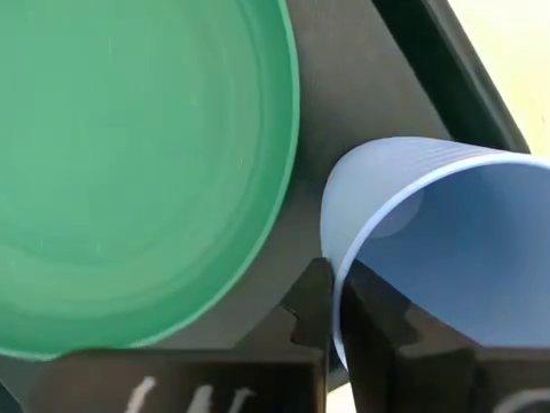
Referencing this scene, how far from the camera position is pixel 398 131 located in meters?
0.183

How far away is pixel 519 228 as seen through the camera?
120 millimetres

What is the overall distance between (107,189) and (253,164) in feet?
0.276

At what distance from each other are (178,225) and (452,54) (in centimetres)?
15.9

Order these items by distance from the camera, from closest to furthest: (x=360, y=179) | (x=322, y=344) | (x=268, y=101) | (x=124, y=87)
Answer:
1. (x=322, y=344)
2. (x=360, y=179)
3. (x=268, y=101)
4. (x=124, y=87)

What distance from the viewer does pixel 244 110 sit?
7.41 inches

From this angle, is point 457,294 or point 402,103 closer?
point 457,294

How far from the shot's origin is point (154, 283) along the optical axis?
21.4cm

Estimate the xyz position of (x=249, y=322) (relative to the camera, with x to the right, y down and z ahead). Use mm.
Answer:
(-14, 67, 214)

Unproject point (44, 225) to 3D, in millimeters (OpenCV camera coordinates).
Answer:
(-131, 11, 216)

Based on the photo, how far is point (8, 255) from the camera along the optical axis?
8.75 inches

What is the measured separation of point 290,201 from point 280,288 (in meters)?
0.050

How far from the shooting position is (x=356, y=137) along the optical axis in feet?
0.610

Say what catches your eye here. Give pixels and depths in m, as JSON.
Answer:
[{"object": "light-blue cup", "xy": [476, 246], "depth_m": 0.140}]

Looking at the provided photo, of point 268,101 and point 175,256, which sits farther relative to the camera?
point 175,256

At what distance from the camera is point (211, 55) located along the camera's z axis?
0.186 metres

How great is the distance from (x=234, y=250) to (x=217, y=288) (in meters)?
0.019

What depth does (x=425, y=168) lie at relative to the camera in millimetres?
87
